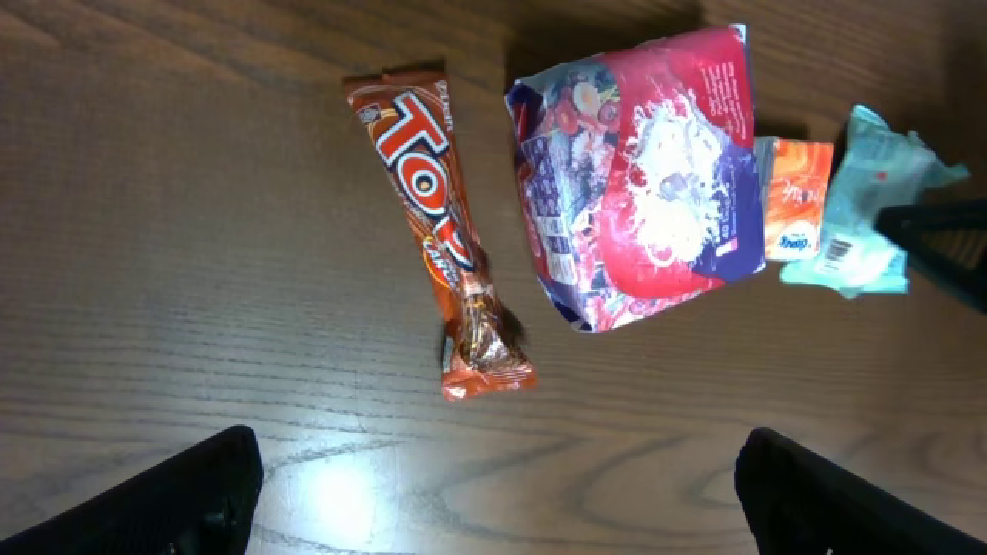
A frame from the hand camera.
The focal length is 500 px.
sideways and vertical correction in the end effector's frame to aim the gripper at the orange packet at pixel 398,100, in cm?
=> 5 centimeters left / 4 centimeters up
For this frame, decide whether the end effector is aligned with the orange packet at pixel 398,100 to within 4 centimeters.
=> No
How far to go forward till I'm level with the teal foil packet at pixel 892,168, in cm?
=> Approx. 26 centimeters
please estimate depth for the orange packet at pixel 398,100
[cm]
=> Approx. 23 centimeters
